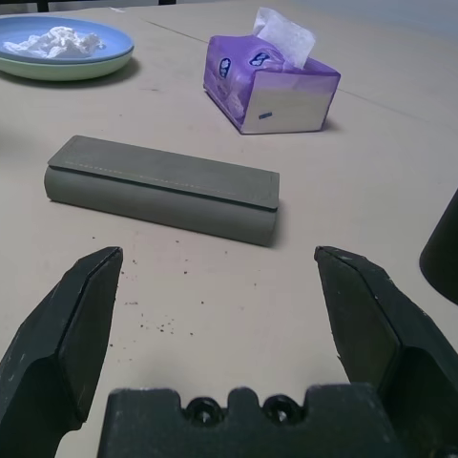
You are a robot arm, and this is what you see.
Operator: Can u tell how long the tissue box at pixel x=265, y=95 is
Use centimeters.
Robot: approximately 14.3 cm
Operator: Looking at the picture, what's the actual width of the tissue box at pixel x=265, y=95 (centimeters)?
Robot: approximately 8.1 cm
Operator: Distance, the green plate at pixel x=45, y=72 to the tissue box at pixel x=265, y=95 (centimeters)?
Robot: approximately 24.1 cm
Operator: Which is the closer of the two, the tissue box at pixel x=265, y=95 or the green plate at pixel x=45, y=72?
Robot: the tissue box
